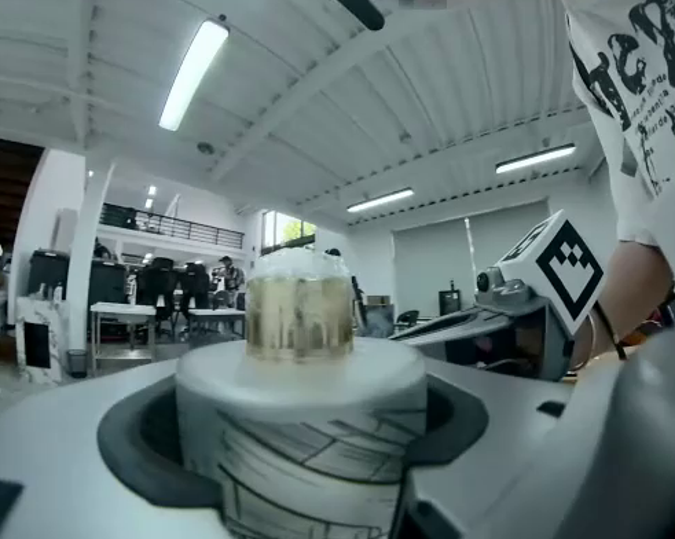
Question: Which has more distance from the camera: the spot at pixel (481,198) or the spot at pixel (215,135)?
Answer: spot at pixel (481,198)

Question: What distance is the spot at pixel (311,118) from the camera at (m)? Digits only.
Answer: 2.04

Question: From where this photo was taken, how far away is the spot at pixel (257,183) (m)? Digits only.
Answer: 3.29

Question: Tell me how far into the scene the spot at pixel (322,123) sits, measured from the camera. In m, please. Digits only.
Answer: 2.12

